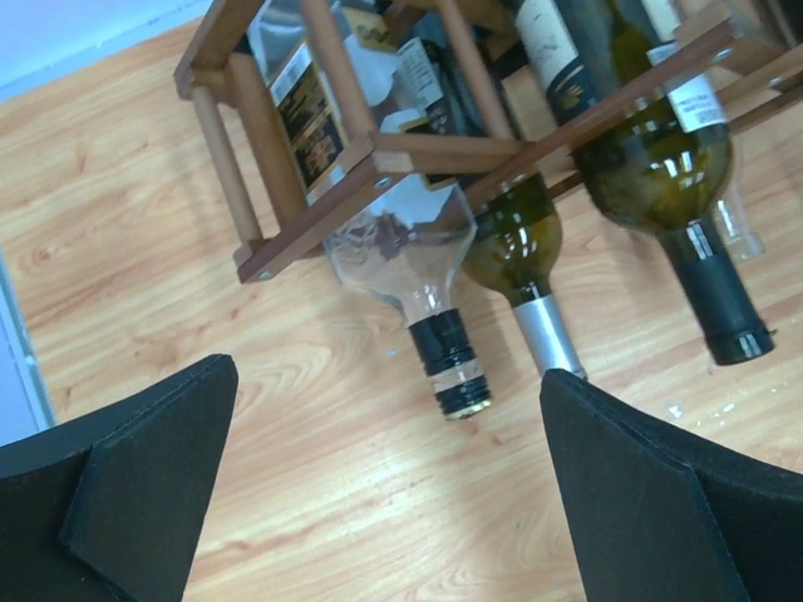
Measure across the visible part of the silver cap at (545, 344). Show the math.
True size: about 2.7 cm
Edge pixels: (531, 351), (569, 335)
Size in pixels = sqrt((569 - 531)^2 + (351 - 335)^2) = 41 px
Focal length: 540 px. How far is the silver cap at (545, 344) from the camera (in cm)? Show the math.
Distance = focal length * true size / size in pixels = 540 * 2.7 / 41 = 35.6 cm
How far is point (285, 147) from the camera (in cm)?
30.8
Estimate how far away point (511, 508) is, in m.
0.43
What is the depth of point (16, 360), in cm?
48.2
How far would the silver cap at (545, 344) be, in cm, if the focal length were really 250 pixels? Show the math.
Distance = focal length * true size / size in pixels = 250 * 2.7 / 41 = 16.5 cm
